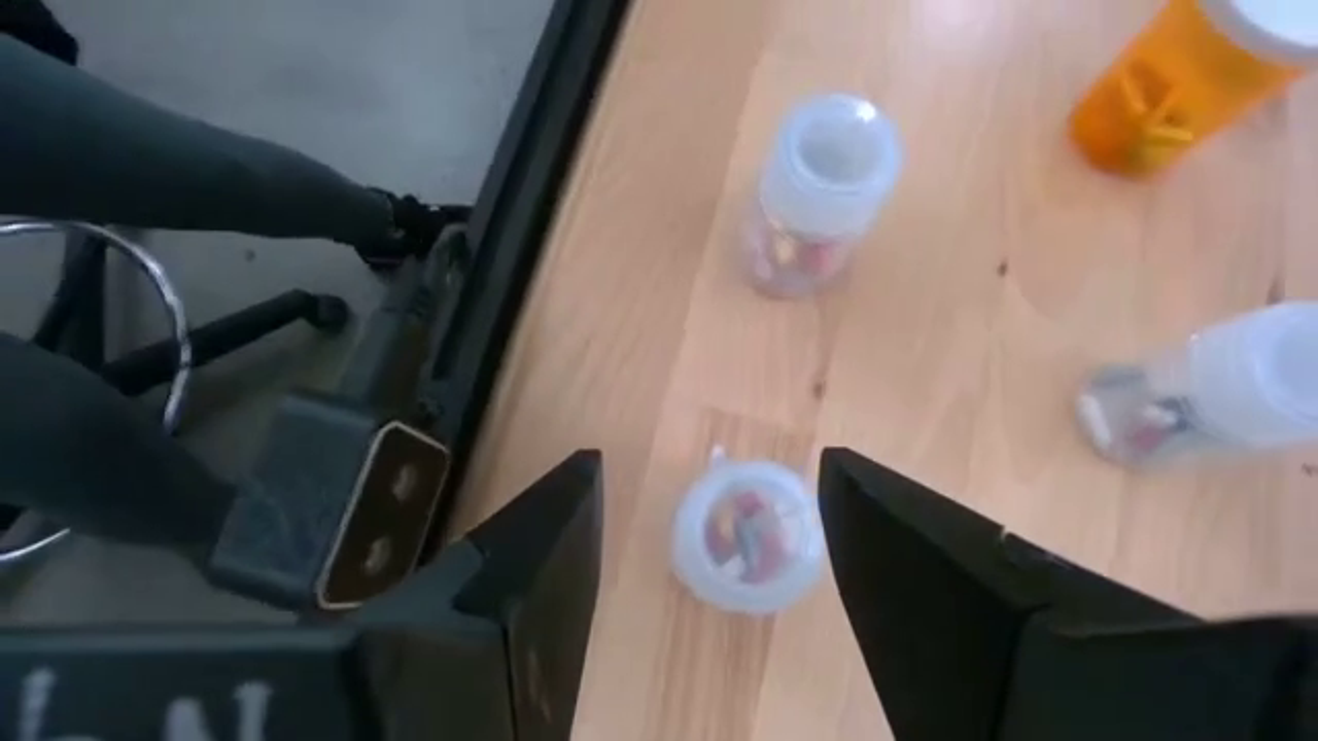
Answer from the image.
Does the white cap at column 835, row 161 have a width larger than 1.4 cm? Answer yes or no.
Yes
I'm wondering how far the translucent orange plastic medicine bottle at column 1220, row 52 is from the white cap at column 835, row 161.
11.9 cm
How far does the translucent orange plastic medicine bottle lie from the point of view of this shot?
18.1 cm
